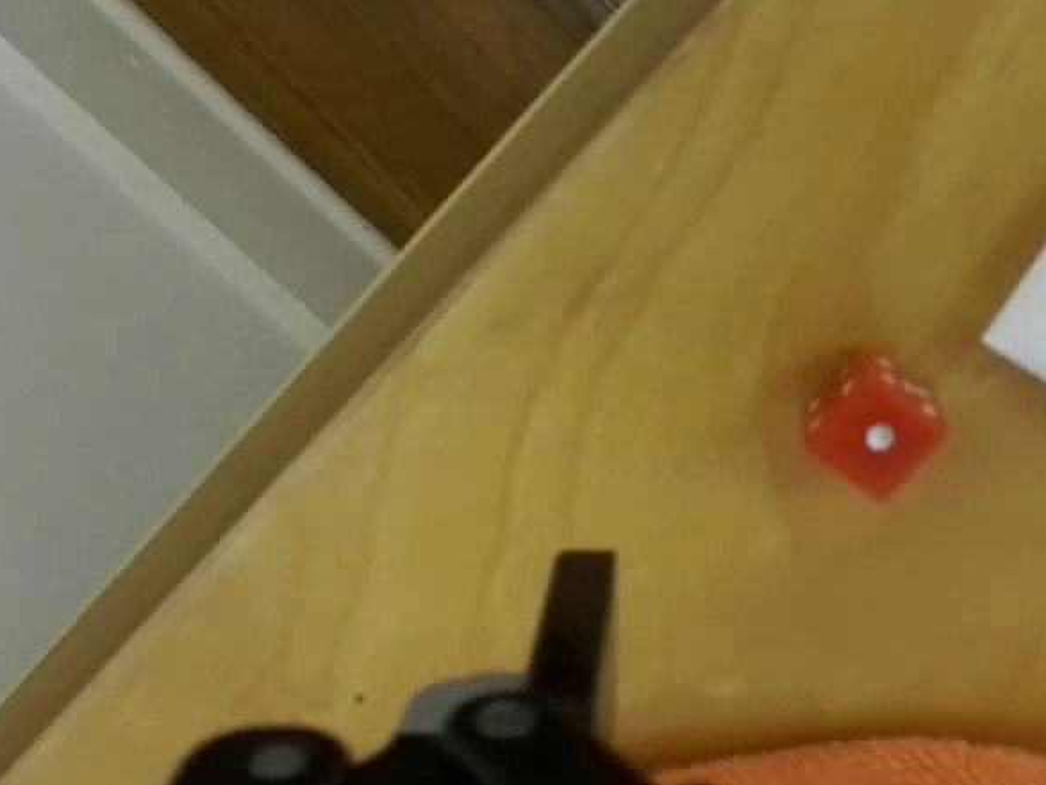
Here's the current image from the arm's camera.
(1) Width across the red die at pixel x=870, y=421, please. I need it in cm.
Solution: 1.7cm
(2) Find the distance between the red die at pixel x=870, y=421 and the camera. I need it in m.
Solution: 0.187m
